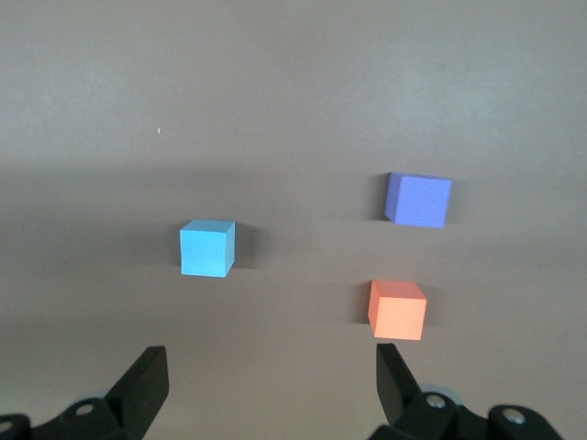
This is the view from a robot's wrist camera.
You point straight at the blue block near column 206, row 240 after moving 0.099 m to the left and 0.003 m up.
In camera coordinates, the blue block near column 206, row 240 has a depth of 0.447 m.
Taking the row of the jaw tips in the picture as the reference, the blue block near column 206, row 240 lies above it.
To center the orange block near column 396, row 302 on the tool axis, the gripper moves 0.145 m to the right and 0.080 m down.
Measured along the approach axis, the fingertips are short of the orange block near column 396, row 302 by 0.289 m.
